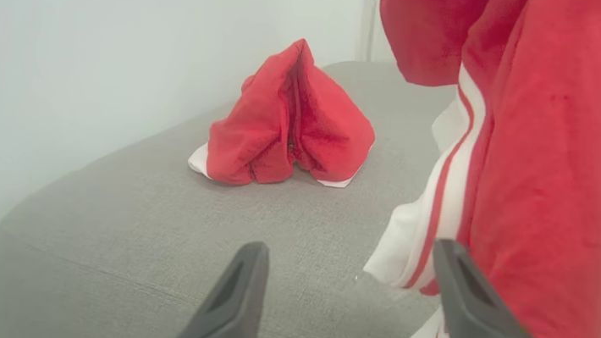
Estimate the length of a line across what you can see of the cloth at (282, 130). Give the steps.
True span ≈ 14.2 cm
Edges: (240, 98), (350, 181)
Span in the image = √((350 - 240)² + (181 - 98)²) = 138 px
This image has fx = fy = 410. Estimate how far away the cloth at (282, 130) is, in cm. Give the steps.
Depth = focal length × true span / span in the image = 410 × 14.2 / 138 = 42.2 cm
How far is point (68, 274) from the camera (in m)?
0.364
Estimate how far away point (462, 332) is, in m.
0.085
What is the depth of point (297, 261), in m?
0.359
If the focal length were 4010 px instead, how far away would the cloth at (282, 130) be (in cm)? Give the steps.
Depth = focal length × true span / span in the image = 4010 × 14.2 / 138 = 412.6 cm
